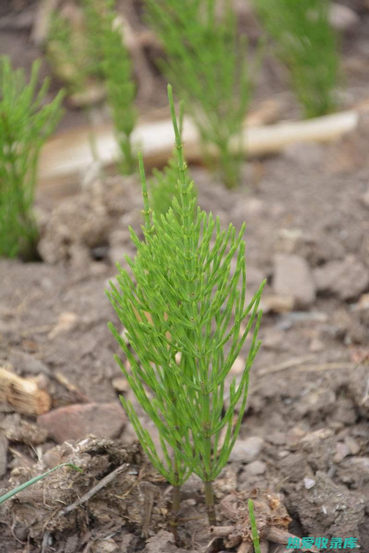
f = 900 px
the small rock at (x=83, y=420) len (meters): 0.05
the twig on ground at (x=95, y=489) len (meters): 0.05
the clump of green plants at (x=186, y=337) len (meters): 0.23
the small pebble at (x=246, y=450) len (meters): 0.02
estimated width of the clump of green plants at (x=186, y=337) (meters): 0.07
